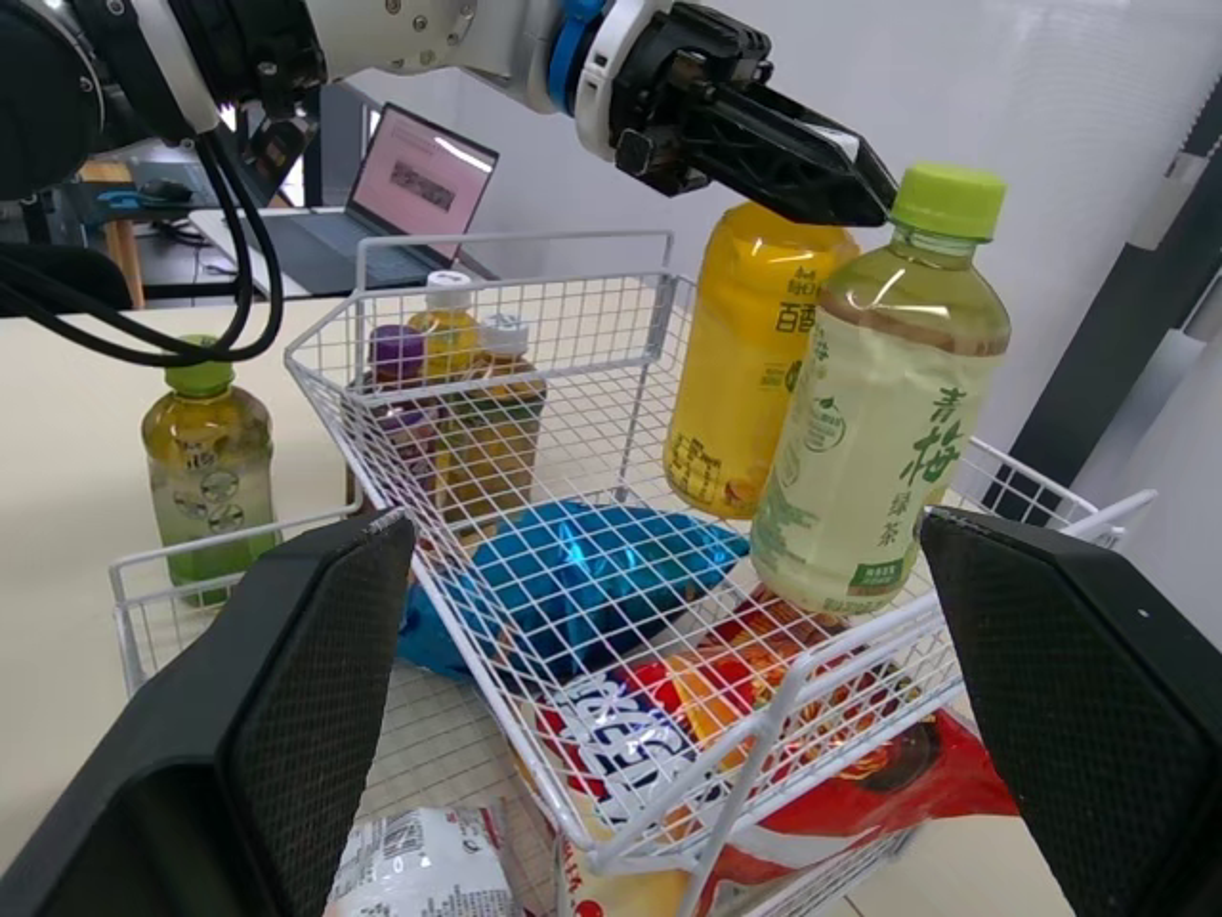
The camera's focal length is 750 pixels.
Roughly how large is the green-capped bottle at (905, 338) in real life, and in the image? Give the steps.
True span: about 16.1 cm
Opposite edges: (799, 604), (974, 170)
Apparent span = sqrt((974 - 799)^2 + (604 - 170)^2) = 468 px
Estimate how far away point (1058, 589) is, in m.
0.073
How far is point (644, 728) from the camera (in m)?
0.293
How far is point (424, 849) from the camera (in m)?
0.296
